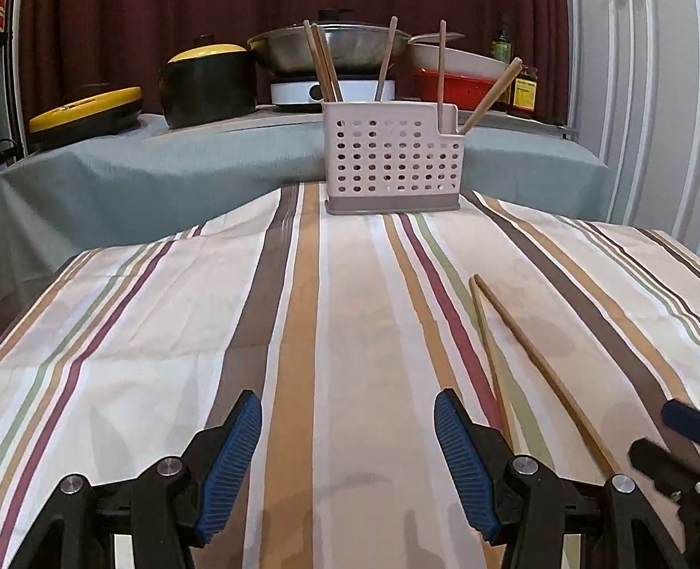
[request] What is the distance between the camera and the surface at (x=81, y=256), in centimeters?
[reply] About 39.2 cm.
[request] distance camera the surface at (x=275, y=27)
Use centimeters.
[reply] About 83.6 cm.
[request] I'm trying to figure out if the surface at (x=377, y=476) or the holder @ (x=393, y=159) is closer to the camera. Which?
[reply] The surface at (x=377, y=476).
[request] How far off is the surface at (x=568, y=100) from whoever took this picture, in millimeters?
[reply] About 833 mm.
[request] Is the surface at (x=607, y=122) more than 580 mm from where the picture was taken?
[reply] Yes.
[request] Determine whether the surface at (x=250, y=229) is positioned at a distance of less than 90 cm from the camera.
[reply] Yes.
